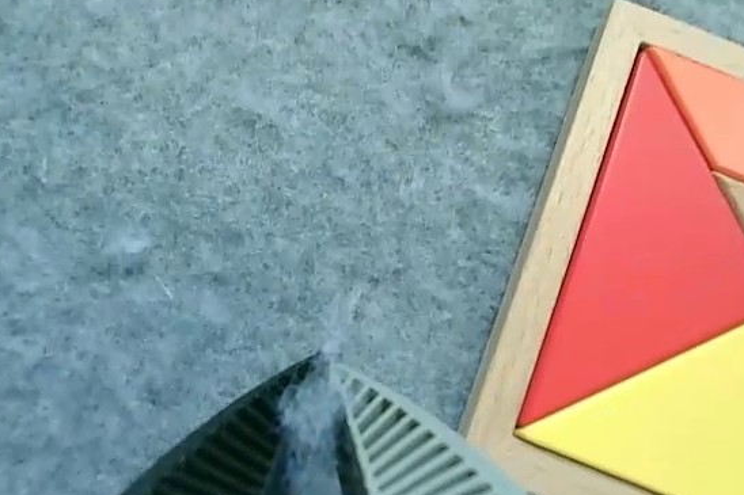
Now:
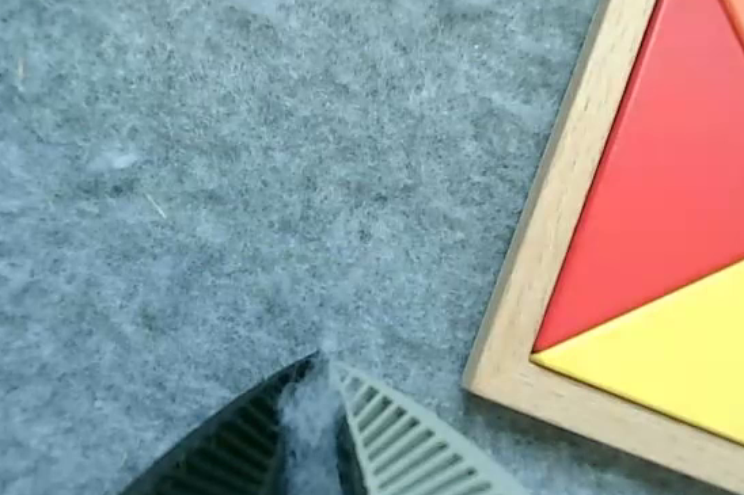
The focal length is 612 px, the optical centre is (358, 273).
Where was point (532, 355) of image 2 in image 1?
[516, 430]
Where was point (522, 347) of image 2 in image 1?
[506, 422]
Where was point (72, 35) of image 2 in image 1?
[93, 133]
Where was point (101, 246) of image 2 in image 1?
[110, 324]
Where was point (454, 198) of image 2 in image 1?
[441, 281]
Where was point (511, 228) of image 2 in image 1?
[494, 309]
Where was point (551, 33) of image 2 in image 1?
[528, 132]
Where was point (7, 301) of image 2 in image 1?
[19, 377]
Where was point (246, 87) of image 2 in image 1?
[250, 179]
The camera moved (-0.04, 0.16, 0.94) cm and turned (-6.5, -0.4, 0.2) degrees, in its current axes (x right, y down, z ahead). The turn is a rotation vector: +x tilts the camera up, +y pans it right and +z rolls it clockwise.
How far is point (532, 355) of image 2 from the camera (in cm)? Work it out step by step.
Match in image 1: (516, 430)
Lens distortion: small
Corrected for the turn = (516, 430) rotated by (6.5, 0.4, -0.2) degrees = (517, 357)
Parallax in x = 517 − 532 = -15 px
Pixels from centre = 517 − 358 = 159 px
Depth = (focal length × move right − pixels from centre × move ahead) ÷ parallax = (612 × (-0.04) − 159 × 0.94) ÷ (-15) = (-24.48 − 149.46) ÷ (-15) = -173.94 ÷ (-15) = 11.6 cm
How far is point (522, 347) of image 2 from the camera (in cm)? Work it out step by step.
Match in image 1: (506, 422)
Lens distortion: small
Corrected for the turn = (506, 422) rotated by (6.5, 0.4, -0.2) degrees = (508, 350)
Parallax in x = 508 − 522 = -14 px
Pixels from centre = 508 − 358 = 150 px
Depth = (focal length × move right − pixels from centre × move ahead) ÷ parallax = (612 × (-0.04) − 150 × 0.94) ÷ (-14) = (-24.48 − 141) ÷ (-14) = -165.48 ÷ (-14) = 11.8 cm
